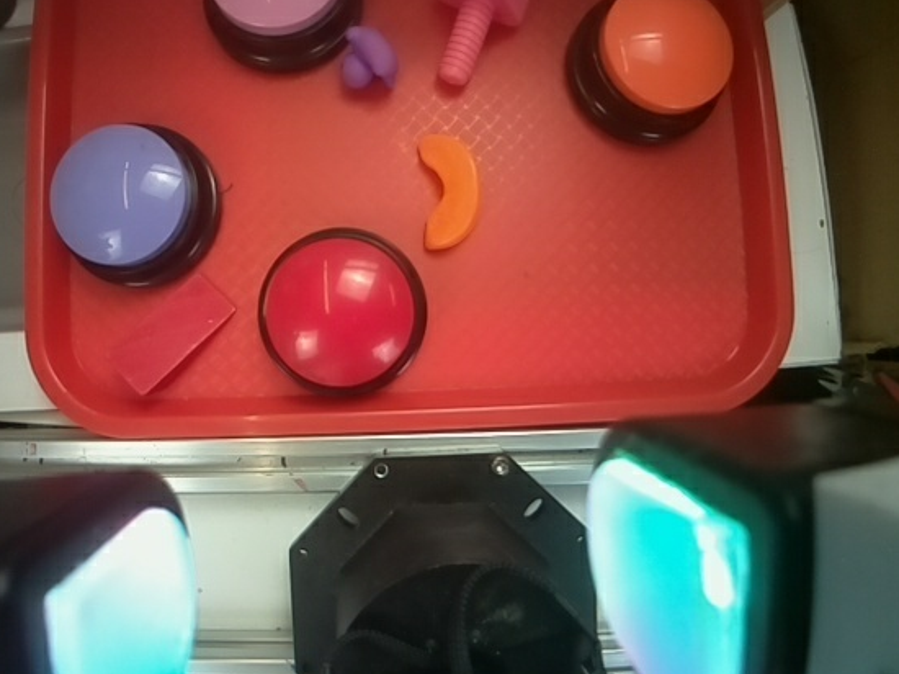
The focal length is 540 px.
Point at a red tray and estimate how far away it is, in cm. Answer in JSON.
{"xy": [585, 321], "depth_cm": 29.2}
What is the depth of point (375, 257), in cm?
26.0
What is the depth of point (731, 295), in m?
0.294
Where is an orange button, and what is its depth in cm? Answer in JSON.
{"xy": [656, 54], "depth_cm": 26.4}
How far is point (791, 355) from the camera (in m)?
0.296
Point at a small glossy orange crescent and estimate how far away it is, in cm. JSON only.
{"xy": [453, 190], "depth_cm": 28.0}
